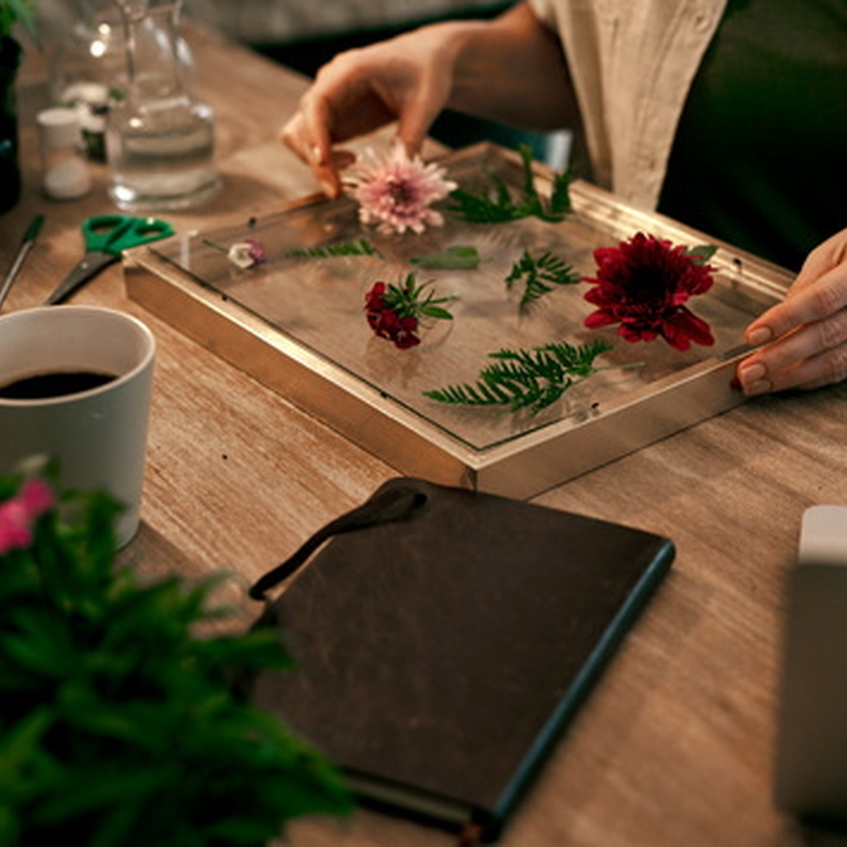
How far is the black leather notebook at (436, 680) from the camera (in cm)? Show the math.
Opposite edges: (550, 508), (361, 798)
Physical size parallel to the image plane ≈ 18.2 cm
Apparent size = sqrt((550 - 361)^2 + (798 - 508)^2) = 346 px
Focal length ≈ 980 px
Depth = focal length * physical size / apparent size = 980 * 18.2 / 346 = 51.5 cm
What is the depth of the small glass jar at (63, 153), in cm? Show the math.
Opposite edges: (59, 107), (68, 199)
Physical size parallel to the image plane ≈ 10.0 cm
Apparent size = sqrt((68 - 59)^2 + (199 - 107)^2) = 92 px
Depth = focal length * physical size / apparent size = 980 * 10.0 / 92 = 106.5 cm
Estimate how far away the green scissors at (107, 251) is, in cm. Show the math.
Opposite edges: (45, 303), (170, 225)
Physical size parallel to the image plane ≈ 14.3 cm
Apparent size = sqrt((170 - 45)^2 + (303 - 225)^2) = 147 px
Depth = focal length * physical size / apparent size = 980 * 14.3 / 147 = 95.3 cm
